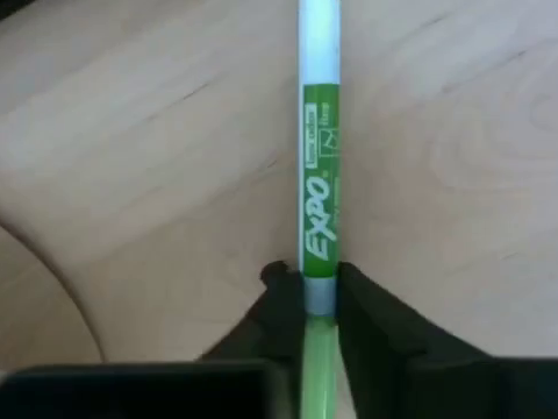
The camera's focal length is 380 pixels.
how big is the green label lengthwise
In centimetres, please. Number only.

4.6

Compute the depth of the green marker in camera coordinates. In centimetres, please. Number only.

8.5

